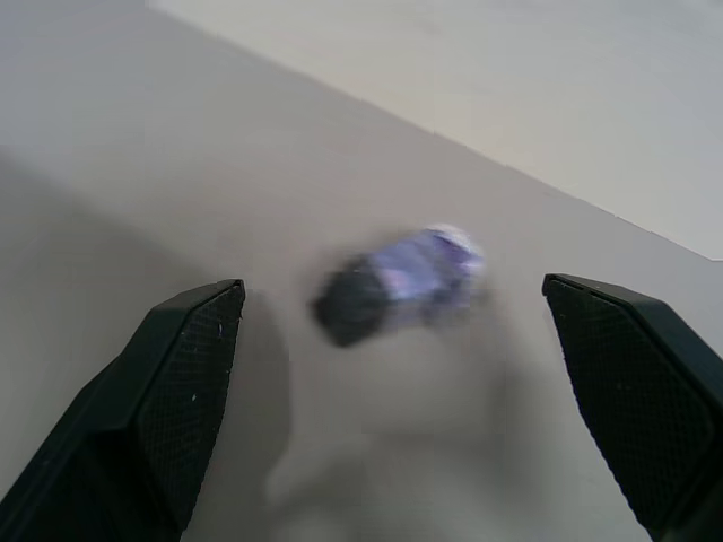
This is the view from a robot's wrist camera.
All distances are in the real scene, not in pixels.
### Report the point-to-point distance between the spot at pixel (673, 474) and the spot at pixel (292, 513).
6.0 cm

### Quick one: the spot at pixel (385, 387) or the spot at pixel (673, 474), which is farther out from the camera?
The spot at pixel (385, 387)

### Give the depth of the spot at pixel (292, 513) relative to the camera.
7.9 cm

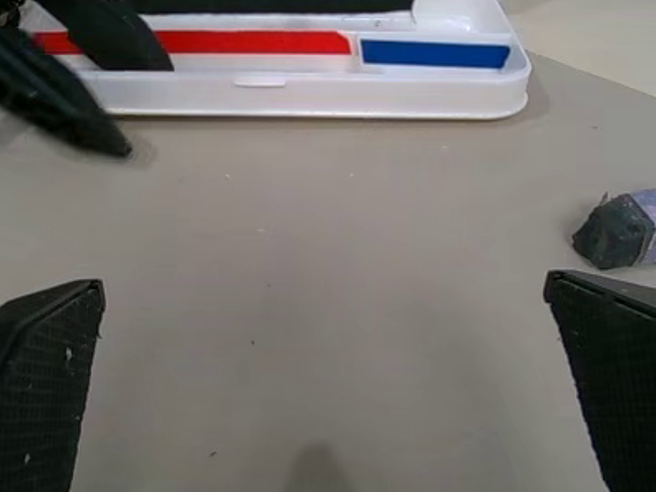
### Report the point-to-point distance between the spot at pixel (424, 4) and the black strip at pixel (269, 0).
6.8 cm

### Quick one: the black strip at pixel (269, 0) or the spot at pixel (178, 90), which is farther out from the camera?
The black strip at pixel (269, 0)

### Give the depth of the spot at pixel (55, 29) relative to the camera.
25.7 cm

